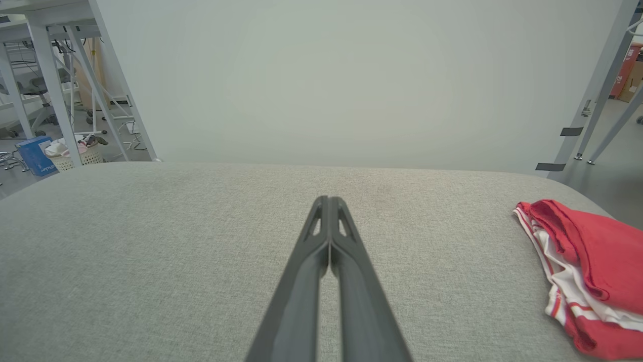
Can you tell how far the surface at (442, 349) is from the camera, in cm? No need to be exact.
19 centimetres.

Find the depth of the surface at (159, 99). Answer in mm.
738 millimetres.

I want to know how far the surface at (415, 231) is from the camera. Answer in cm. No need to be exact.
31 centimetres.

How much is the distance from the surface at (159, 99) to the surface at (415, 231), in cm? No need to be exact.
81 centimetres.

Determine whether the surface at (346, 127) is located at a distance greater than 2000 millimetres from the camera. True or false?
False.

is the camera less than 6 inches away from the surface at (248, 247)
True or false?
False.

